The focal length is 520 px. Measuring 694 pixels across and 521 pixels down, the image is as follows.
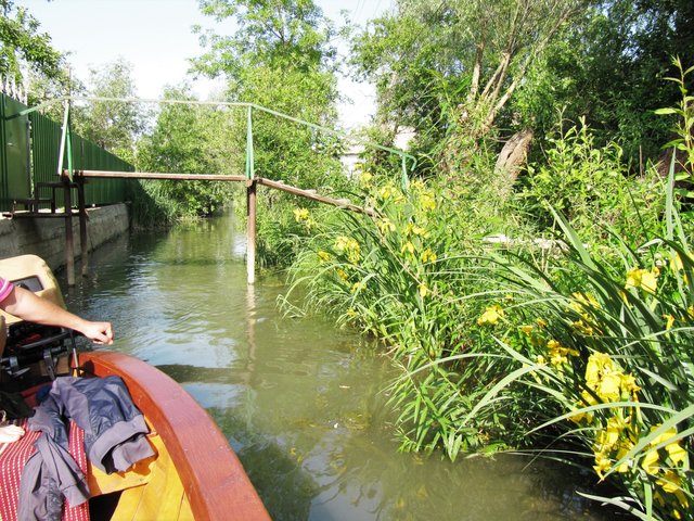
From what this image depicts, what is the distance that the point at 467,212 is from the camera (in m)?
4.32

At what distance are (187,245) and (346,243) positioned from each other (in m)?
11.3

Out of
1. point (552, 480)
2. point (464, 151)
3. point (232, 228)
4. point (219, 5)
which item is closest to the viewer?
point (552, 480)

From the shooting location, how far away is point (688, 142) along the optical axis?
90.0 inches

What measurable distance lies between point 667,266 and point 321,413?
251 cm

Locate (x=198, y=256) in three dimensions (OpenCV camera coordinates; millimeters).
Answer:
(-3517, -90, 12375)

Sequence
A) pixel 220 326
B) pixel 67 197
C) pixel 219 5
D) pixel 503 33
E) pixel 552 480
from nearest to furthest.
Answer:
pixel 552 480 < pixel 220 326 < pixel 67 197 < pixel 503 33 < pixel 219 5

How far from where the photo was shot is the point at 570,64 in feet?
42.5

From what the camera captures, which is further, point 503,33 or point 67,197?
point 503,33

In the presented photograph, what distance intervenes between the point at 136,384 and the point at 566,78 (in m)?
13.3

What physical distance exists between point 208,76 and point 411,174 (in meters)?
25.0

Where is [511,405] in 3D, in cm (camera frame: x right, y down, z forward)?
(93, 82, 296)

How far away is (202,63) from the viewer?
2811cm

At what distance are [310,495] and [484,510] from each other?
3.01 feet

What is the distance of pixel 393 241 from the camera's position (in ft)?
13.3

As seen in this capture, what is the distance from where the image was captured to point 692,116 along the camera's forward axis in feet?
8.07

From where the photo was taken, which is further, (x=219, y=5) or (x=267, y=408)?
(x=219, y=5)

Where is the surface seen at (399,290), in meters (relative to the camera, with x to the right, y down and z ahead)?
(0.40, 0.22, 3.92)

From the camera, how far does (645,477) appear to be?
171 cm

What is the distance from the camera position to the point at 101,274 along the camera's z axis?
31.9ft

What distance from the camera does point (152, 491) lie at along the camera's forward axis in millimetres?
2051

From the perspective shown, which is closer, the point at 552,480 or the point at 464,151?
the point at 552,480

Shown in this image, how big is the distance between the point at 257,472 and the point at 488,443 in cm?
136
